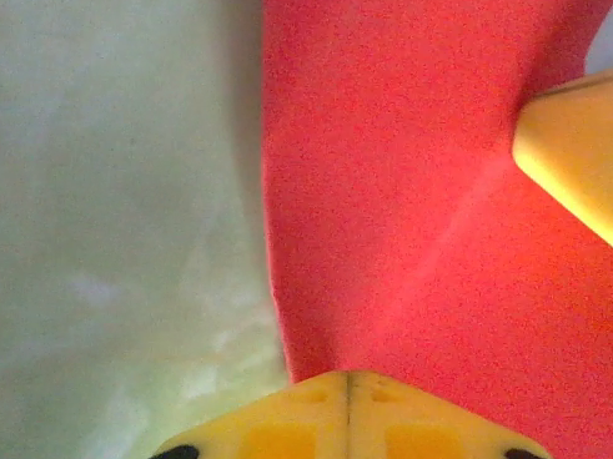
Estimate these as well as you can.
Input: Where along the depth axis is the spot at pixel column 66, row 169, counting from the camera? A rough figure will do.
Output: Around 0.07 m
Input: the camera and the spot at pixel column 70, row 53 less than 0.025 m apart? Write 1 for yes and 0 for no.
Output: 0
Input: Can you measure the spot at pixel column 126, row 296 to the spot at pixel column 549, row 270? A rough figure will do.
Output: Around 0.11 m
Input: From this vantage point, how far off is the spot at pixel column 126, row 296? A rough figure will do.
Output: Around 0.07 m
